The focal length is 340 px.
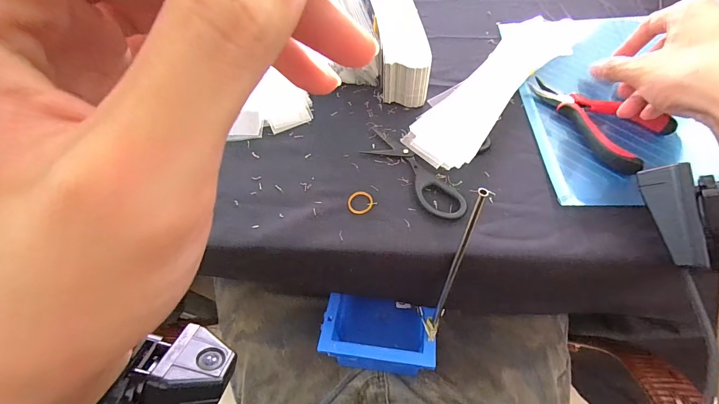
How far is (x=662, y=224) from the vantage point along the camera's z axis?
0.228 m

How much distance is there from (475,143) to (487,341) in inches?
9.96

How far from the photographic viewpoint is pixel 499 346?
0.401 meters

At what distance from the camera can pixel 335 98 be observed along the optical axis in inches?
13.83

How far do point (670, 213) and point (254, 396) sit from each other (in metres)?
0.453

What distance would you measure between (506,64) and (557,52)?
60mm

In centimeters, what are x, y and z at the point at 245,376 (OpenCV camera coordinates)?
(-14.4, 22.0, 42.5)

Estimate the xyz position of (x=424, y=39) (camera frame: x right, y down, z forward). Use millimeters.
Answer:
(60, -150, 312)

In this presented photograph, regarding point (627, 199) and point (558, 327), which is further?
point (558, 327)

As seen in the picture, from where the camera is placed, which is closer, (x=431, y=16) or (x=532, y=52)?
(x=532, y=52)

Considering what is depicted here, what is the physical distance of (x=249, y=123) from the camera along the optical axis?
33.2 centimetres

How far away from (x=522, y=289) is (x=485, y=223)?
0.202m

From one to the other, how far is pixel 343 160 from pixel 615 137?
0.249 meters

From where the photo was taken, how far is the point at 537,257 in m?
0.256

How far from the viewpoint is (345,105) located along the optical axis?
345mm

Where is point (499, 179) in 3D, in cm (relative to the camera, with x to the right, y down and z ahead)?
(12.0, -1.9, 28.9)

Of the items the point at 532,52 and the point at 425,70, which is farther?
the point at 532,52

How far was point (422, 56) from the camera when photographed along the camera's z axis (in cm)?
30.1

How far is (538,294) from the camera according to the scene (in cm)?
41.2

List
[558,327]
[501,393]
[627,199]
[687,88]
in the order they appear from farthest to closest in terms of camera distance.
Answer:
[558,327] > [501,393] > [627,199] > [687,88]

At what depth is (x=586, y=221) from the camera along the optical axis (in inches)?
10.44

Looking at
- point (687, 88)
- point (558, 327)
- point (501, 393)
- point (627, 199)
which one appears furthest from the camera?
point (558, 327)

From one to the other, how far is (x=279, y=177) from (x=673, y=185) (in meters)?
0.294
